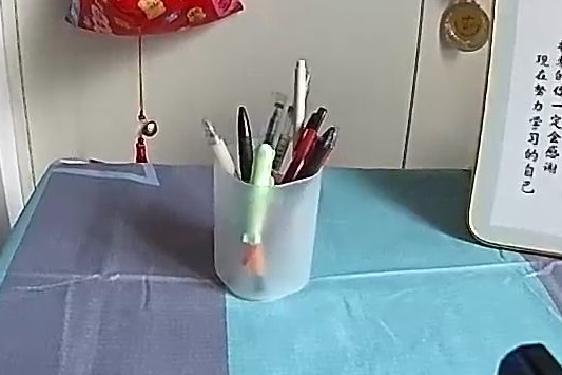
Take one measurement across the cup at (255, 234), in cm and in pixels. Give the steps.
Actual size ≈ 7.0 cm
Endpoints: (214, 232), (314, 238)
Size in pixels = √((314 - 214)² + (238 - 232)²) = 100 px
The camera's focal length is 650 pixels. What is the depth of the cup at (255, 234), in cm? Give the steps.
Depth = focal length × actual size / size in pixels = 650 × 7.0 / 100 = 45.5 cm
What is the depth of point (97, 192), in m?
0.595
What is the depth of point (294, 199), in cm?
42.8
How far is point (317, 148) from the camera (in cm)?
44.4
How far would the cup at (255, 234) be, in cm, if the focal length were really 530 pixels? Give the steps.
Depth = focal length × actual size / size in pixels = 530 × 7.0 / 100 = 37.1 cm
